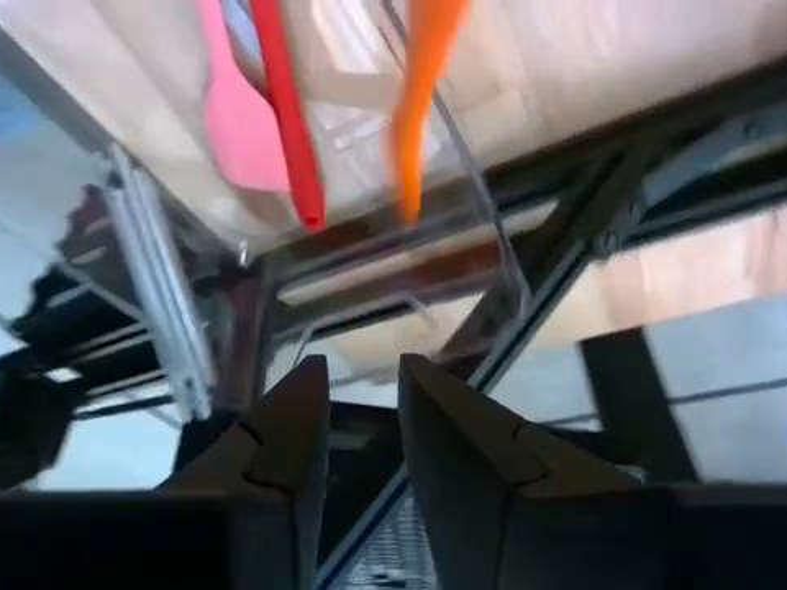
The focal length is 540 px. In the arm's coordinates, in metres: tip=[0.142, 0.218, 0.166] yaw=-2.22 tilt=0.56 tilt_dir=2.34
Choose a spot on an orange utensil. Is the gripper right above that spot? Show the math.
Orange utensil: at (425, 74)
Spot straight below the gripper: (388, 5)
Gap right in the picture ≈ 0.019 m
Gap up in the picture ≈ -0.028 m
Picture right, in the arm's axes = (cos(yaw), sin(yaw)) = (cos(-2.22), sin(-2.22)) = (-0.605, -0.797)
Picture up, in the arm's axes = (-sin(yaw), cos(yaw)) = (0.797, -0.605)
Move = gap right × picture right + gap up × picture up = 0.019 × (-0.605, -0.797) + (-0.028) × (0.797, -0.605) = (-0.034, 0.002) m
Goal = tip + move = (0.142, 0.218) + (-0.034, 0.002) = (0.108, 0.220) m
Distance to move = √((-0.034)² + 0.002²) = 0.034 m
Lined up (within 0.02 m)? 0.034 ≥ 0.02, so no
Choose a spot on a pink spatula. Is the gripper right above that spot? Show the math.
Pink spatula: at (230, 122)
Spot straight below the gripper: (388, 5)
Gap right in the picture ≈ -0.070 m
Gap up in the picture ≈ -0.053 m
Picture right, in the arm's axes = (cos(yaw), sin(yaw)) = (cos(-2.22), sin(-2.22)) = (-0.605, -0.797)
Picture up, in the arm's axes = (-sin(yaw), cos(yaw)) = (0.797, -0.605)
Move = gap right × picture right + gap up × picture up = -0.070 × (-0.605, -0.797) + (-0.053) × (0.797, -0.605) = (0.000, 0.088) m
Goal = tip + move = (0.142, 0.218) + (0.000, 0.088) = (0.142, 0.306) m
Distance to move = √(0.000² + 0.088²) = 0.088 m
Lined up (within 0.02 m)? 0.088 ≥ 0.02, so no
